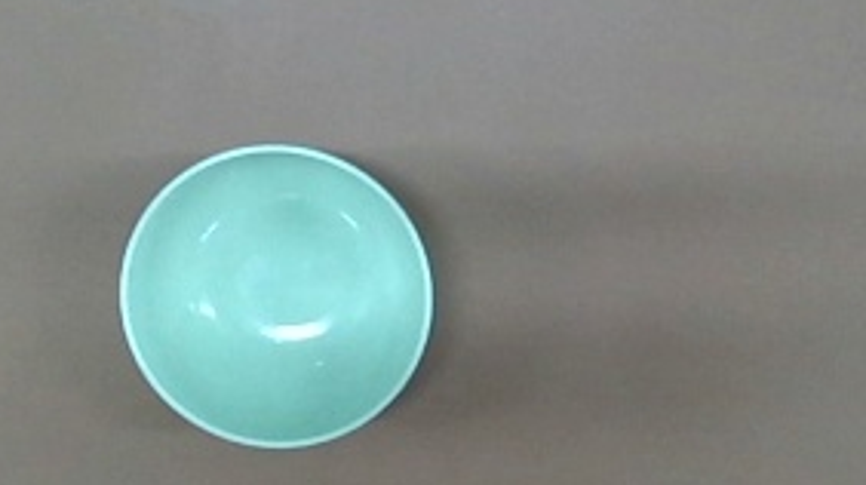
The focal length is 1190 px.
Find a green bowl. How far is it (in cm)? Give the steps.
Location: (277, 274)
Endpoints: (121, 296), (431, 296)
Span in pixels = 431 - 121 = 310 px
Actual span: about 13.7 cm
Depth = focal length * actual span / span in pixels = 1190 * 13.7 / 310 = 52.6 cm
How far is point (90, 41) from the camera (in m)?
0.553
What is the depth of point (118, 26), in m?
0.552
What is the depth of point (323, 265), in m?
0.557
